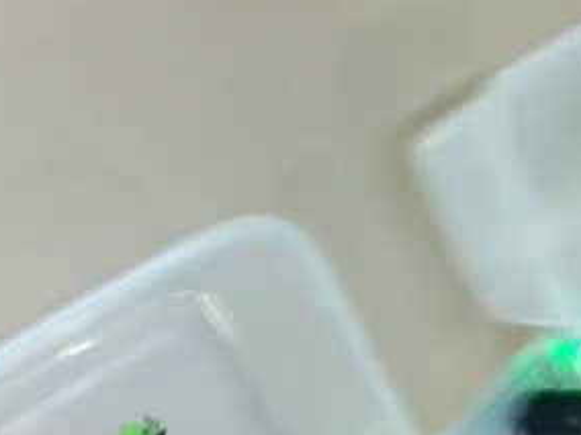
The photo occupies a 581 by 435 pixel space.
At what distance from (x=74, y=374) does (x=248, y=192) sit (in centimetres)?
16.5

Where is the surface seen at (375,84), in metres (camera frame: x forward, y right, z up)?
(0.563, 0.065, 0.103)

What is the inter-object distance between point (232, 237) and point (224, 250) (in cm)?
1.0

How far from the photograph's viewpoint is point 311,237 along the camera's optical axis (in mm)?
509

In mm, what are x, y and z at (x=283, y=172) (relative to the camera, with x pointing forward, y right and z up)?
(506, -5, 31)

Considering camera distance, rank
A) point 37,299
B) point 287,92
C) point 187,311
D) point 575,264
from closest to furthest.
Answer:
point 37,299
point 187,311
point 287,92
point 575,264

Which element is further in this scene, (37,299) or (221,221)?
(221,221)

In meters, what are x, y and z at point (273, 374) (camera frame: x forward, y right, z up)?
(0.476, -0.012, -0.102)

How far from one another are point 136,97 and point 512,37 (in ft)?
1.24

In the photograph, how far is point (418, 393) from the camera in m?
0.54

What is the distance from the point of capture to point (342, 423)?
1.631 feet

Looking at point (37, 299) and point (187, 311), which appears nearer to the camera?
point (37, 299)

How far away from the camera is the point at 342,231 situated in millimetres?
524

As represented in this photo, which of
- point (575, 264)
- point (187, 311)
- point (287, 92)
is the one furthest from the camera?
point (575, 264)

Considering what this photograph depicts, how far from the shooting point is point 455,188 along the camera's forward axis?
0.55m

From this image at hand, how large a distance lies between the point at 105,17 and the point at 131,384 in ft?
0.76

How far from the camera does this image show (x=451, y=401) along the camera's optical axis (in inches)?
21.70

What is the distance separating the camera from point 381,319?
1.737 ft

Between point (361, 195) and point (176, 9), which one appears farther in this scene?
point (361, 195)

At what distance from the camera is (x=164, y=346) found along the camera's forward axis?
17.33 inches

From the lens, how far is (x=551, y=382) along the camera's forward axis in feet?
2.71

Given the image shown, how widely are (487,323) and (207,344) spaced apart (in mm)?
250

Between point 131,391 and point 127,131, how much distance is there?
0.519 ft
